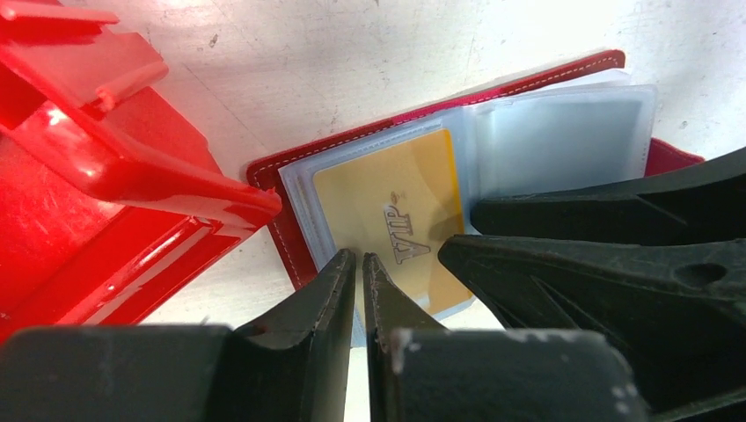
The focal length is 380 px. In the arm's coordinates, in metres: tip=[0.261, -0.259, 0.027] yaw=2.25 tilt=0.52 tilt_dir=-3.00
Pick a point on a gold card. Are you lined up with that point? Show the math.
Gold card: at (387, 192)
Going straight down, the gripper lands at: (347, 237)
Error right in the picture: about 0.013 m
Error up in the picture: about 0.024 m
Picture right, in the arm's axes = (cos(yaw), sin(yaw)) = (cos(2.25), sin(2.25)) = (-0.628, 0.778)
Picture up, in the arm's axes = (-sin(yaw), cos(yaw)) = (-0.778, -0.628)
Move = error right * picture right + error up * picture up = 0.013 * (-0.628, 0.778) + 0.024 * (-0.778, -0.628) = (-0.027, -0.005) m
Target = tip + move = (0.261, -0.259) + (-0.027, -0.005) = (0.234, -0.264) m
Length of the move = sqrt((-0.027)^2 + (-0.005)^2) = 0.027 m
Lined up (within 0.02 m)? 0.027 >= 0.02, so no
